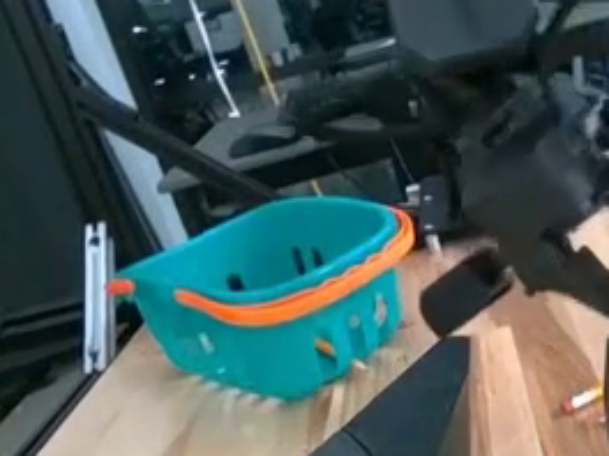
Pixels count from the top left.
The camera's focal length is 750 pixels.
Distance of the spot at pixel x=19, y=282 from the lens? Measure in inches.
Around 114.4 in.
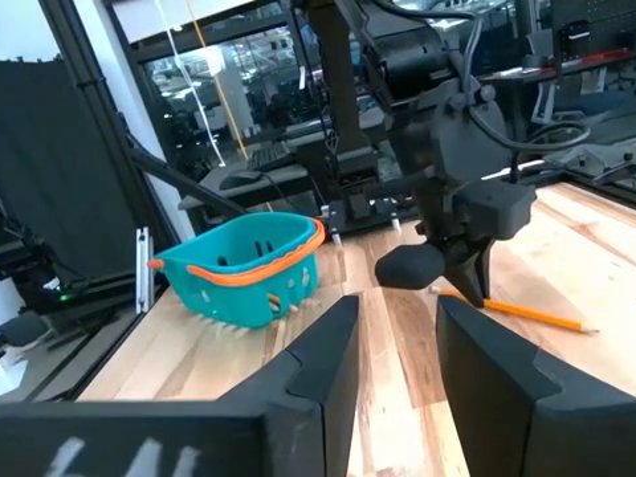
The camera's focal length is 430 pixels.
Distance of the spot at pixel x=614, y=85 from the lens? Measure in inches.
Around 125.3 in.
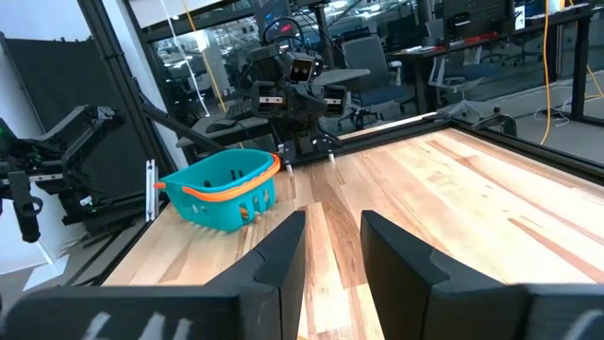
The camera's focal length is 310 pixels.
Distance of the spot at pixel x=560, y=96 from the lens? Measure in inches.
Around 129.8 in.
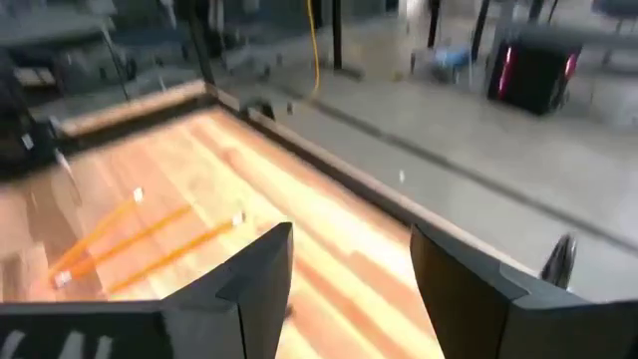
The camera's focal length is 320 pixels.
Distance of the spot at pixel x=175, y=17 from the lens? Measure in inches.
Around 116.1 in.
